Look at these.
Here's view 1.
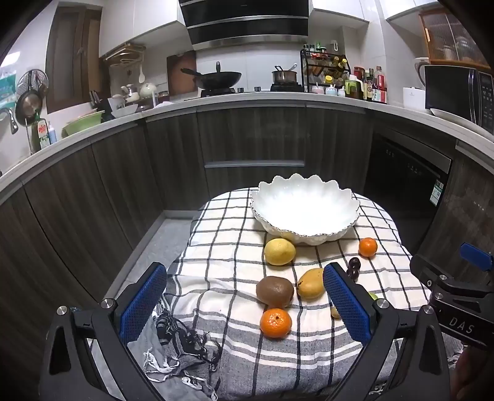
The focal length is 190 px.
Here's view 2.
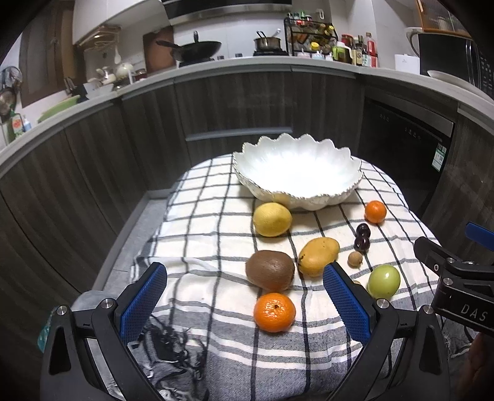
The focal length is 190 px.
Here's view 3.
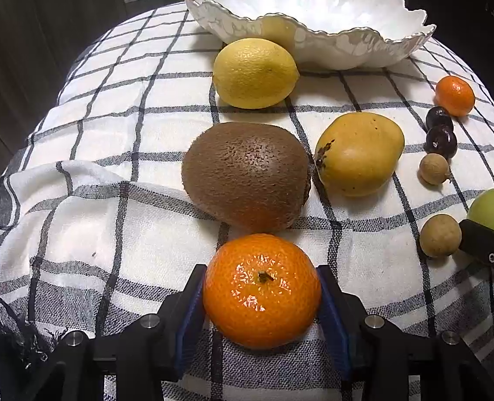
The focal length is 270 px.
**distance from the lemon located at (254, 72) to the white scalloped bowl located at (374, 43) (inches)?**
About 3.9 inches.

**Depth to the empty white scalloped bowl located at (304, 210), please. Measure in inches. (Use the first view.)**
It's about 20.7 inches away.

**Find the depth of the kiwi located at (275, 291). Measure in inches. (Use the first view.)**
Around 10.6 inches.

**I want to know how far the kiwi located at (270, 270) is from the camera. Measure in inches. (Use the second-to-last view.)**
It's roughly 8.3 inches from the lens.

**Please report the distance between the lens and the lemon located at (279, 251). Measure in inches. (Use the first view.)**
The depth is 13.6 inches.

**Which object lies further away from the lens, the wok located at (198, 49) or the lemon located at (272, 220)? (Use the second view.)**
The wok lies farther out.

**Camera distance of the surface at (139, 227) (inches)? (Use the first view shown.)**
The surface at (139, 227) sits about 41.2 inches away.

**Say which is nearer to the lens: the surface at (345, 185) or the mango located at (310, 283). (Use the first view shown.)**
The mango located at (310, 283) is nearer the lens.

